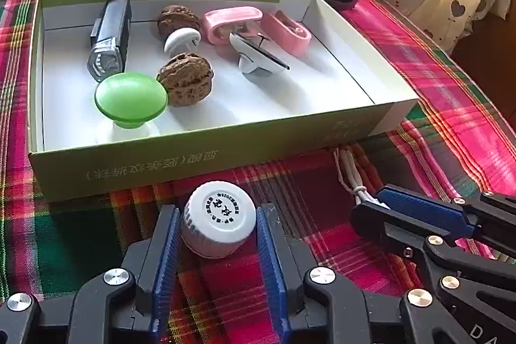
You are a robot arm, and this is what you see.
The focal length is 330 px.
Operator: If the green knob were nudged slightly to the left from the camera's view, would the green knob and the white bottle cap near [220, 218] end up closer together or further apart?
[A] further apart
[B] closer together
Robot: A
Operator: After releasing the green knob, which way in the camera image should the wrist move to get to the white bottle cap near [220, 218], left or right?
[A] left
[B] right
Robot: B
